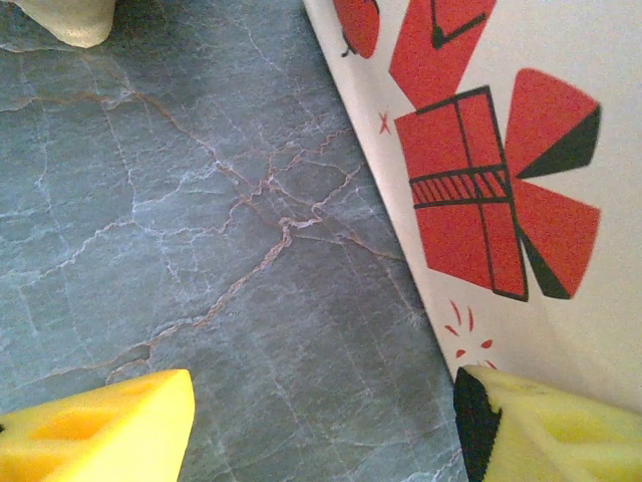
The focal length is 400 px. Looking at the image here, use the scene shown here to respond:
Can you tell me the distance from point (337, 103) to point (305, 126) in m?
0.017

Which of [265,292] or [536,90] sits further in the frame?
[265,292]

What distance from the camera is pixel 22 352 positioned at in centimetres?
10.1

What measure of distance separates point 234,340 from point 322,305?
0.029 m

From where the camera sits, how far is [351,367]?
0.405ft

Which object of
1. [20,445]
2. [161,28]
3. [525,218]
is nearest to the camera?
[20,445]

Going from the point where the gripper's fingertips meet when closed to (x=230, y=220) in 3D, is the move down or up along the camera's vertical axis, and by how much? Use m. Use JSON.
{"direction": "up", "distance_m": 0.041}

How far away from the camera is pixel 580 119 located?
0.067 m

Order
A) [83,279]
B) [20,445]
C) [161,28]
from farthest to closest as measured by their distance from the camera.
[161,28], [83,279], [20,445]

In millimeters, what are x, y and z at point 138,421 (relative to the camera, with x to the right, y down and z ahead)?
(-32, 32, 71)

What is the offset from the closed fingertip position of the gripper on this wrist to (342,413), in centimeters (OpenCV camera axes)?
(0.7, 1.7, 2.6)

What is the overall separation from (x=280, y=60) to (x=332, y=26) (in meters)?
0.022

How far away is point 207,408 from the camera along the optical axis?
0.109 metres

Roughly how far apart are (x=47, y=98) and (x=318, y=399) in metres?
0.122

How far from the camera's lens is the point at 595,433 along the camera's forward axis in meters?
0.066

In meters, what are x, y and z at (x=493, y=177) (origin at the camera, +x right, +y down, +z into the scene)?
(0.040, -0.015, 0.088)

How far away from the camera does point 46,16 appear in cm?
11.1

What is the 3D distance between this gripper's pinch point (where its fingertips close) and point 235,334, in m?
0.034

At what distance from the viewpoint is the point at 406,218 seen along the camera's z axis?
129 millimetres

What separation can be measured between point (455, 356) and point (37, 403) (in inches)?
4.65

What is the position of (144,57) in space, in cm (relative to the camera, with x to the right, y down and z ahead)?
(-5.7, -6.1, 13.0)

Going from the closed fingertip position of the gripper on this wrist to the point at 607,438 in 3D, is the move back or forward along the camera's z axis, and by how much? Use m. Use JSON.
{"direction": "back", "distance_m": 0.031}

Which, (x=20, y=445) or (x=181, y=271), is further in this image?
(x=181, y=271)

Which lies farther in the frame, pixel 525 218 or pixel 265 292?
pixel 265 292

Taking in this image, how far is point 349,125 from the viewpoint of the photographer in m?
0.145

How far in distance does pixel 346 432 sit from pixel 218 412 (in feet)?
0.127

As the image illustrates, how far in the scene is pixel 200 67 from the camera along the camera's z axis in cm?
13.4
